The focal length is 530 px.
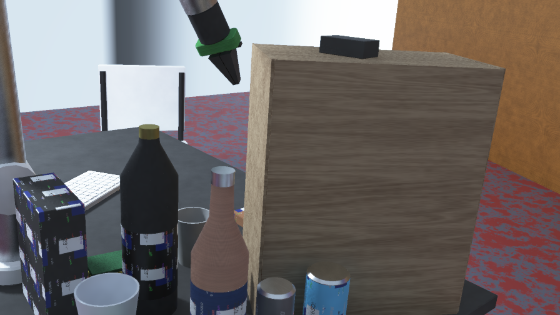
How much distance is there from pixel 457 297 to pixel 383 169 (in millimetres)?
289

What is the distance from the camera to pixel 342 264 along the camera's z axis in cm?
85.6

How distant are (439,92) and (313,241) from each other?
0.296 m

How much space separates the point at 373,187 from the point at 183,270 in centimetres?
41.2

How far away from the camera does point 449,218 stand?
867 millimetres

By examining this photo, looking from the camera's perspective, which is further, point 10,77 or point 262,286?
point 10,77

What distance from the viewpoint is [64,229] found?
75.8 cm

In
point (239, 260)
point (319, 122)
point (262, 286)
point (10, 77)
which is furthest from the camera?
point (10, 77)

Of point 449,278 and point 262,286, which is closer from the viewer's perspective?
point 262,286

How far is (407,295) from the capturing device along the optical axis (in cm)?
89.9

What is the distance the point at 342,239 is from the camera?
841 mm

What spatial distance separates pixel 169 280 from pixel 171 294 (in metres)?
0.028

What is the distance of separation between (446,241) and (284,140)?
0.333 metres

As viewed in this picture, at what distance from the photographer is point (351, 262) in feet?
2.815

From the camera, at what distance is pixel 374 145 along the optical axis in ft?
2.626

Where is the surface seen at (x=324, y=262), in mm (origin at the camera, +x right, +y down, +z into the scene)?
(68, 163, 825)

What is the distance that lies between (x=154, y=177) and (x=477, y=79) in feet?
1.650

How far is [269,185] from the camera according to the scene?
0.789 m

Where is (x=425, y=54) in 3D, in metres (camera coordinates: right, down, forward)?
(0.253, -0.178, 0.925)

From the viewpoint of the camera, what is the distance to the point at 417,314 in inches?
36.05

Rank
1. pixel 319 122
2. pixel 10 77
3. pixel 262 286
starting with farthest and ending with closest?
pixel 10 77 > pixel 319 122 > pixel 262 286

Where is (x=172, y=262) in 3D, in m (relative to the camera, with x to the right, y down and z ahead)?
(-0.171, 0.167, 0.847)
